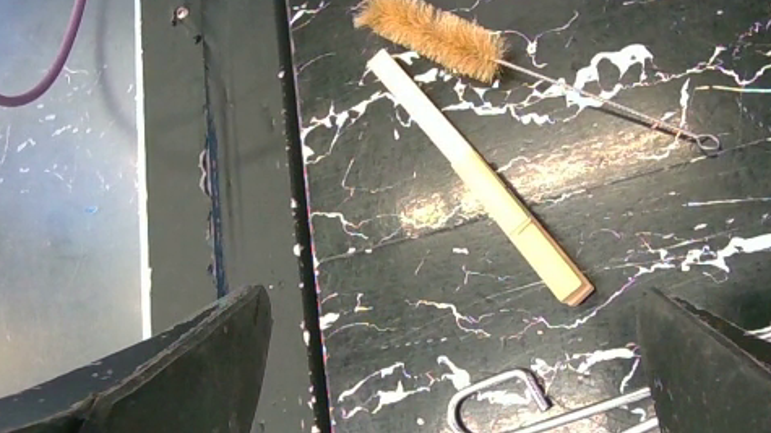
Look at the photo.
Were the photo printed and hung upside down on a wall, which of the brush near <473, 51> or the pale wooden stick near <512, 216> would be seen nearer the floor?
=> the brush
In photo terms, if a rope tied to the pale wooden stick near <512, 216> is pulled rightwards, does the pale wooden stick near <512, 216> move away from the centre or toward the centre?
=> away from the centre
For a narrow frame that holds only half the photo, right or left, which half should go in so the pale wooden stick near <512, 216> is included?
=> right
